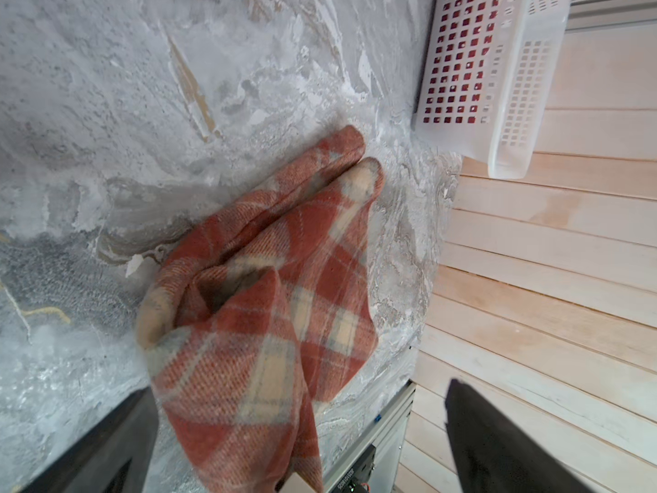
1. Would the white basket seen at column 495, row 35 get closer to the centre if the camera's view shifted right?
yes
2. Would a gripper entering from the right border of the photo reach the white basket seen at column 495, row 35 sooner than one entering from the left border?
yes
